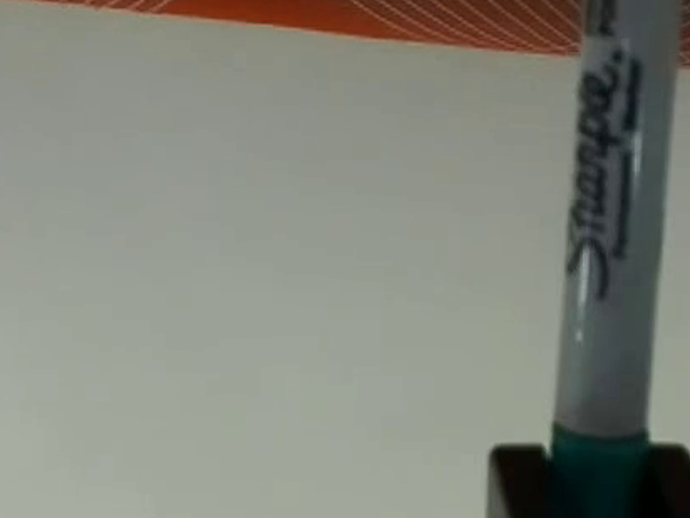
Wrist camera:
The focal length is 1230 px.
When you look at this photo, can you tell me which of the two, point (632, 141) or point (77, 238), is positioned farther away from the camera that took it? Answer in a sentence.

Point (77, 238) is further away.

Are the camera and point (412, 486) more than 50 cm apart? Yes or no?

Yes.

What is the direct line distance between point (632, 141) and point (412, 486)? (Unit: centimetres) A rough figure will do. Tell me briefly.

About 97 cm apart.

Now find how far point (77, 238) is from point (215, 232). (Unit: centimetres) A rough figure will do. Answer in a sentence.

I'd say 11 cm.

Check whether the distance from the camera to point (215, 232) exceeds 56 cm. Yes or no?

Yes.

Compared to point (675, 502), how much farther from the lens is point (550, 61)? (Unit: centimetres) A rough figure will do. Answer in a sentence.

Depth difference is 93 cm.

